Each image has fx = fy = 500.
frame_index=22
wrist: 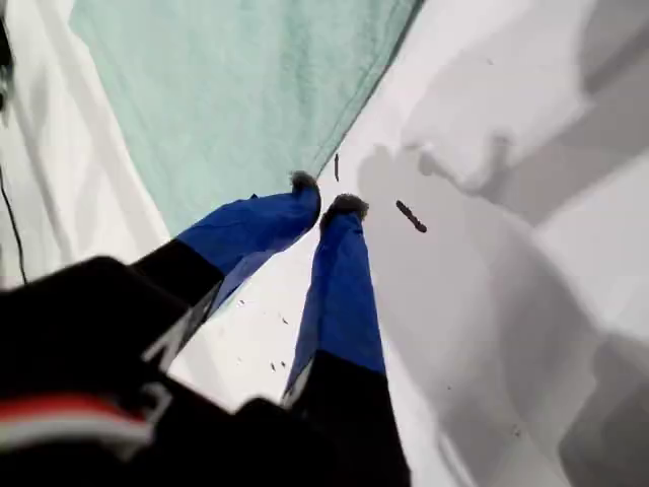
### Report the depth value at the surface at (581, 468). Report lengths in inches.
The depth is 5.8 in.

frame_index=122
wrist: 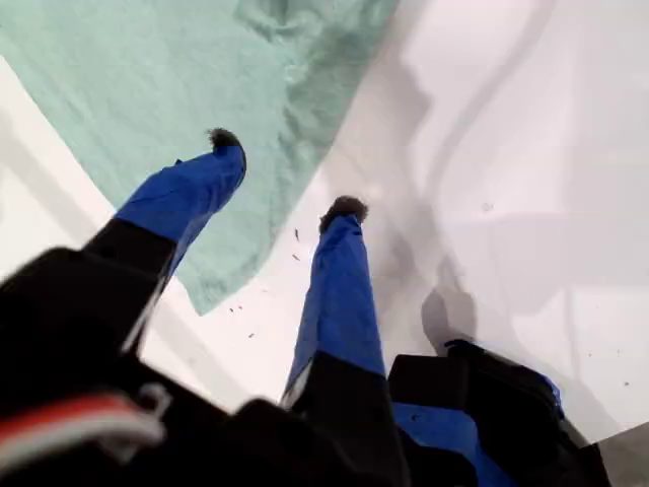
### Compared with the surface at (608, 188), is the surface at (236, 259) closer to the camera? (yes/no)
no

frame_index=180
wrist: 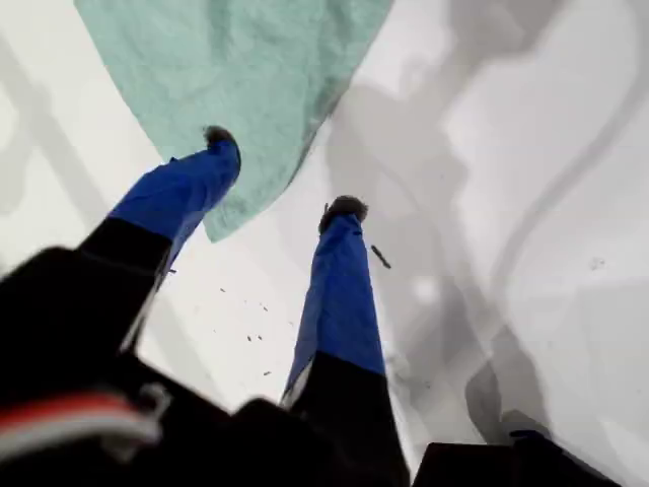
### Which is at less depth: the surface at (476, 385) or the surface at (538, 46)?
Pretty sure it's the surface at (538, 46).

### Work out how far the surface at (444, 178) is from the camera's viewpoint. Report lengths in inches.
That's 9.5 in.

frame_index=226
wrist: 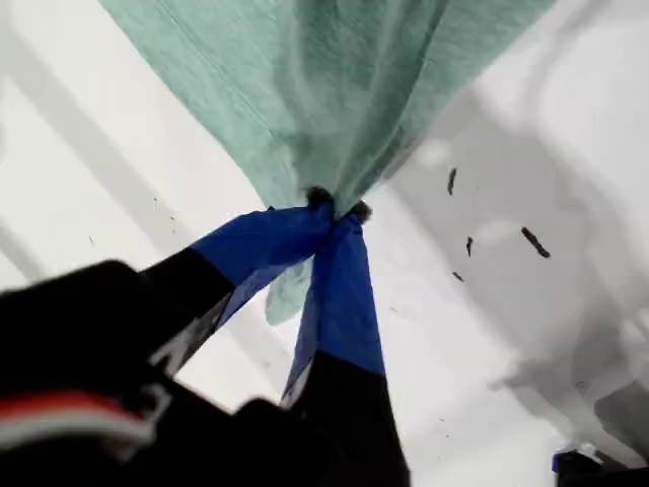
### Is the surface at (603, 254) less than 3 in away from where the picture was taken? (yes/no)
no

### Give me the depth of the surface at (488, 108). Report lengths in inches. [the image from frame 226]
About 6.5 in from the camera.

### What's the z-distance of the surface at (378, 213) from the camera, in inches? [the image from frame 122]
Looks like 11.8 in.

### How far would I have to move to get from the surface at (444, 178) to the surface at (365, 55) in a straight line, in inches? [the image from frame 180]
About 2.8 in, straight-line.

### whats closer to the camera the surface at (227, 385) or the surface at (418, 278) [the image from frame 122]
The surface at (418, 278) is in front.

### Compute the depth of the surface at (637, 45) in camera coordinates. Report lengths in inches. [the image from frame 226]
I'd estimate 5.5 in.

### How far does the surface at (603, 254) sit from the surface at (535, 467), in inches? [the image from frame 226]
My estimate is 5.1 in.

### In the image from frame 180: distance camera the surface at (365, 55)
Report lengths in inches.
That's 9.5 in.

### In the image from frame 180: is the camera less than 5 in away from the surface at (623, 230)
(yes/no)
no

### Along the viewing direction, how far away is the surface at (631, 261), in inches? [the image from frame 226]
It's about 6.9 in away.

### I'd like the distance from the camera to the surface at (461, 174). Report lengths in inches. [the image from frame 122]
Roughly 10.7 in.

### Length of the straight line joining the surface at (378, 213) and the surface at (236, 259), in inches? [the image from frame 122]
They're about 4.0 in apart.

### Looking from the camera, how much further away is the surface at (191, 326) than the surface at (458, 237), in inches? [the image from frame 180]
Depth difference is 3.2 in.

